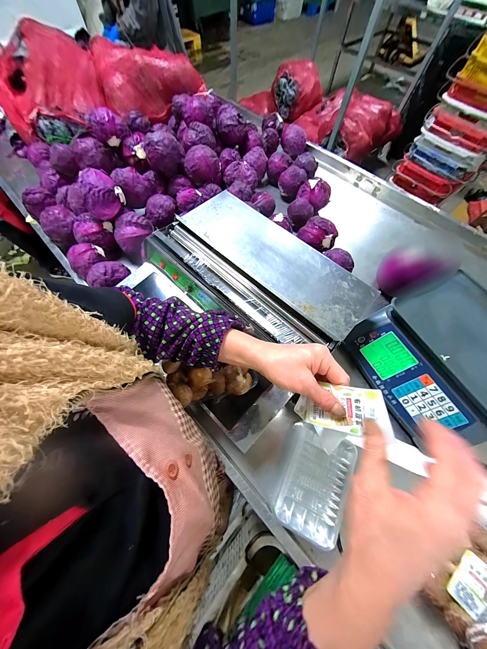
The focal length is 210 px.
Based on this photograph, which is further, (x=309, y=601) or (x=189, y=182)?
(x=189, y=182)

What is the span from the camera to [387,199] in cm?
84.7

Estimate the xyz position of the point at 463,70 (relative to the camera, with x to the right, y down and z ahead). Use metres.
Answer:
(1.208, -1.394, 1.172)

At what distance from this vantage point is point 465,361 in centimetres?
45.2

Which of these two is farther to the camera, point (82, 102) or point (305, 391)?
point (82, 102)

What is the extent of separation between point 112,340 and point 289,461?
1.340 ft

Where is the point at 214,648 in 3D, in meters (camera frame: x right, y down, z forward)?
(-0.027, 0.308, 0.203)

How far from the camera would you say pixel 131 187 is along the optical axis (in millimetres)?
631

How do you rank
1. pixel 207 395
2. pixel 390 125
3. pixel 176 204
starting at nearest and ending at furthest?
pixel 207 395 → pixel 176 204 → pixel 390 125

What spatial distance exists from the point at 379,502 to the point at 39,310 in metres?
0.314

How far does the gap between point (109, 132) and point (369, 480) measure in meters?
1.015

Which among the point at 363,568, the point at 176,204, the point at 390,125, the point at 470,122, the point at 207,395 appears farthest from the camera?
the point at 390,125

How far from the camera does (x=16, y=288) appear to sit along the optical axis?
159mm

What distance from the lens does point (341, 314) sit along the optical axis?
446 millimetres

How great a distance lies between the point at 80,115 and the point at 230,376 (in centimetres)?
115.3

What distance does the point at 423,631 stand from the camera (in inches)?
14.75

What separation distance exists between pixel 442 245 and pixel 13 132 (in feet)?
5.833

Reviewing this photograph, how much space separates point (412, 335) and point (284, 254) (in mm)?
351

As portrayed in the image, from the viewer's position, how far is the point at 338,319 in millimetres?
442

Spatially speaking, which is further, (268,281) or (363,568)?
(268,281)

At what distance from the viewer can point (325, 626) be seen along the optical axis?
162mm

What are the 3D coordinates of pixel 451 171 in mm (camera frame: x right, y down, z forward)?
(1318, -971, 1356)

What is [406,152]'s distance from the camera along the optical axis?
1480 millimetres
